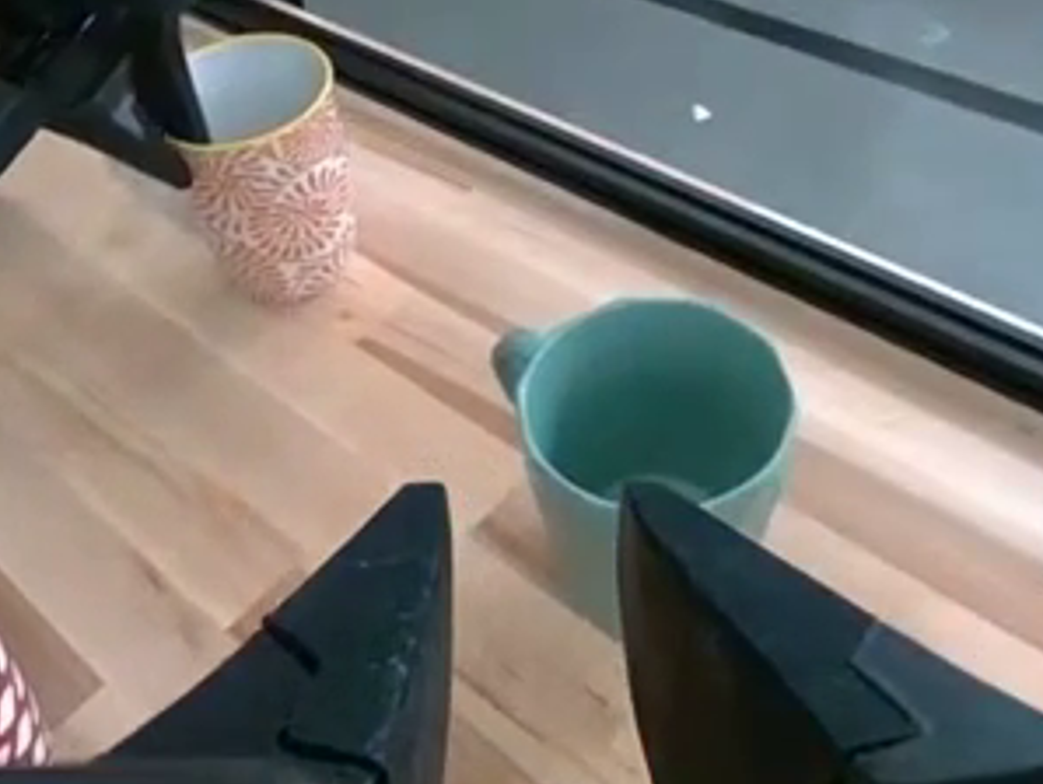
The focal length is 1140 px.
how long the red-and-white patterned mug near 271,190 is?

12.4 centimeters

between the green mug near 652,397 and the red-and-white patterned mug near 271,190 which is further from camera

the red-and-white patterned mug

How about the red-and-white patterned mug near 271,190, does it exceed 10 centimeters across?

no

